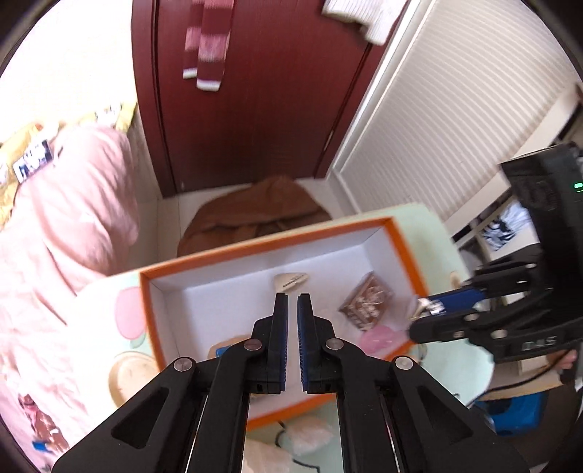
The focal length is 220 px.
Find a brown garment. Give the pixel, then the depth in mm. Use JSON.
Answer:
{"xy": [255, 214], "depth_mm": 670}

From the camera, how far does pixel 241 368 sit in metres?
0.064

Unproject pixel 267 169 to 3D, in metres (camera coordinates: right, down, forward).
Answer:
(-0.097, -0.332, 0.949)

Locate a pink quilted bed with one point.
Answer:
(54, 232)

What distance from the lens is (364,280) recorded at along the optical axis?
228 mm

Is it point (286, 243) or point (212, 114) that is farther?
point (212, 114)

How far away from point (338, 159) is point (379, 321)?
2.959ft

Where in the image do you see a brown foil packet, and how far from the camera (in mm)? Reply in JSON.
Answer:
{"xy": [366, 299], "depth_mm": 220}

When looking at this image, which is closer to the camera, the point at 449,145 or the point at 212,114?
the point at 449,145

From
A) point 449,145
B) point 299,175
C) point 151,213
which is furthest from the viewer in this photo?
point 299,175

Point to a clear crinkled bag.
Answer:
[310,434]

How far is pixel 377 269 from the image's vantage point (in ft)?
0.838

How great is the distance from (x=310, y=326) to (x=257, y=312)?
126 millimetres

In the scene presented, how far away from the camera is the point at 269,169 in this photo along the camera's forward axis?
37.51 inches

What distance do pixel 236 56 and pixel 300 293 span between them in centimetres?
65.9

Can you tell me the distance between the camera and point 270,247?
0.182m

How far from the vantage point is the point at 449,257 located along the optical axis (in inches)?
12.40

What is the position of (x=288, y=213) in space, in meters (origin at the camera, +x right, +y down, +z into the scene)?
(-0.003, -0.094, 0.685)

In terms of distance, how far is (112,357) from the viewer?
0.147m

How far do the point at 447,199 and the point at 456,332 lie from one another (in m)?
0.596

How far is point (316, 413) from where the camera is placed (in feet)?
0.565
